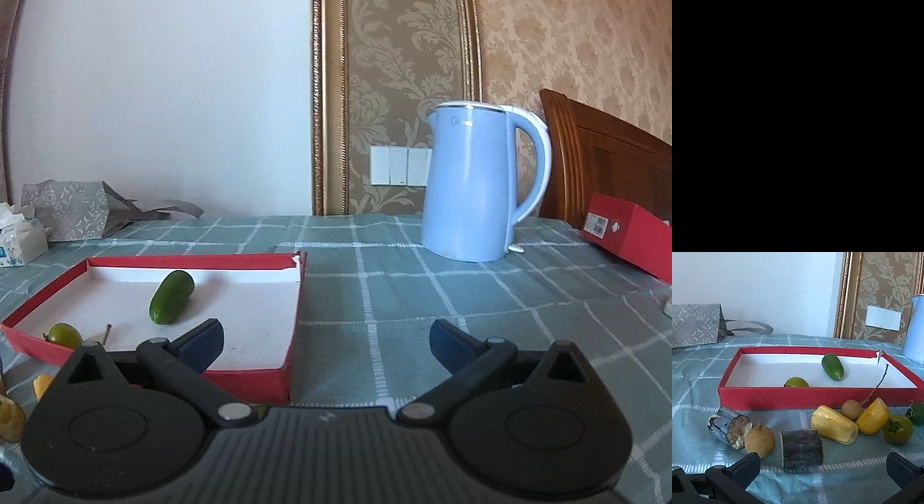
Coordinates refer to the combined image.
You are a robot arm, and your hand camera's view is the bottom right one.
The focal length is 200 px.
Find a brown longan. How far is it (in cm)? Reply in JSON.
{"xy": [759, 440], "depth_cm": 16.7}
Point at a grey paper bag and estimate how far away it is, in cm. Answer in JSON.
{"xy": [684, 324], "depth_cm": 42.9}
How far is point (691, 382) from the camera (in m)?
0.286
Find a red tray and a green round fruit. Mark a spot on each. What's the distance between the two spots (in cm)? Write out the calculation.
Red tray: pixel (799, 399), depth ≈ 24.5 cm
Green round fruit: pixel (796, 382), depth ≈ 25.1 cm
Gap across the image ≈ 2.3 cm
Depth gap = 25.1 - 24.5 = 0.6 cm
Straight-line distance = √(gap across the image² + depth gap²) = √(2.3² + 0.6²) = 2.4 cm
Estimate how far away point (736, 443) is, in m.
0.176
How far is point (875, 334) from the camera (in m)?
0.815
